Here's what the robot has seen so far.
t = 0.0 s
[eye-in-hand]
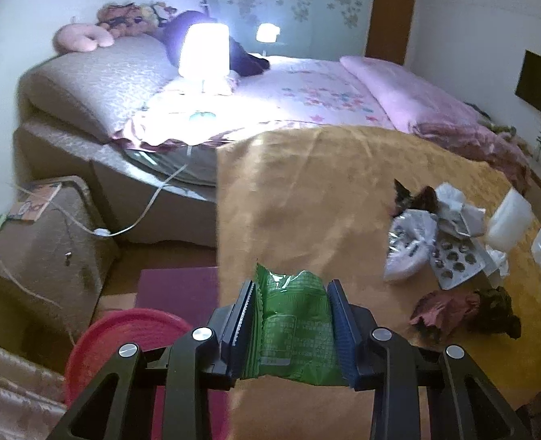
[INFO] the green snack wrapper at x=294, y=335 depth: 3.7 inches.
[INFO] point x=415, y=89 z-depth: 40.0 inches.
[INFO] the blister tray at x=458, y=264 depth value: 8.2 inches.
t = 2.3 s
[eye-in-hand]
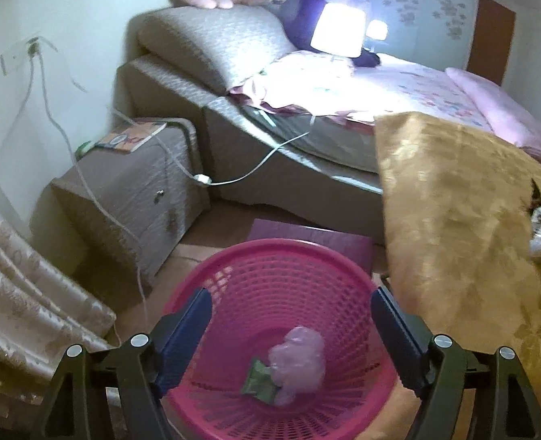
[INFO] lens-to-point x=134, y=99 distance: 33.0 inches.
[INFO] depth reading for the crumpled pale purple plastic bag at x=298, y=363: 10.7 inches.
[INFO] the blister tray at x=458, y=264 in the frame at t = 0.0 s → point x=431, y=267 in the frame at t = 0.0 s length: 1.3 inches.
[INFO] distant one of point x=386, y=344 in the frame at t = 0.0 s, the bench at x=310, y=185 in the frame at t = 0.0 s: The bench at x=310, y=185 in the frame at t = 0.0 s.
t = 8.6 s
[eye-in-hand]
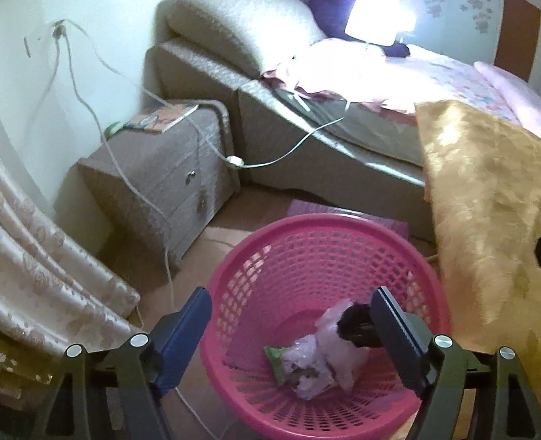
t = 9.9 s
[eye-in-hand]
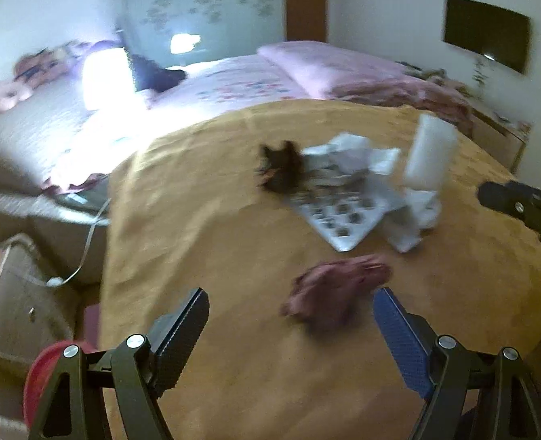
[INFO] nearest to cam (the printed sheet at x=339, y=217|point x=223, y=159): The printed sheet at x=339, y=217.
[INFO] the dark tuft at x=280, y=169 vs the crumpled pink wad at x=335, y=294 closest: The crumpled pink wad.
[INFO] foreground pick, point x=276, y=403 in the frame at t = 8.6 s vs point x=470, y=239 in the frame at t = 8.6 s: Point x=470, y=239 in the frame at t = 8.6 s.
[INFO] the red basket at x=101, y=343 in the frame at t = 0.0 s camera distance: 8.8 inches.
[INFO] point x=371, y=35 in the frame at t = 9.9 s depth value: 95.9 inches.
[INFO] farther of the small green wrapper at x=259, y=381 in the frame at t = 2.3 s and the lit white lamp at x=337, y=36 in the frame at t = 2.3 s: The lit white lamp.
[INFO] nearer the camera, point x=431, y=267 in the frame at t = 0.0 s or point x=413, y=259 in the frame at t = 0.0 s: Point x=413, y=259 in the frame at t = 0.0 s.
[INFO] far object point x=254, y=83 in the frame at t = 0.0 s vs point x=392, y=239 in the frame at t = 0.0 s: Point x=254, y=83 in the frame at t = 0.0 s.
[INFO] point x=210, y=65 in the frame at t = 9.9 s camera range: 69.3 inches.
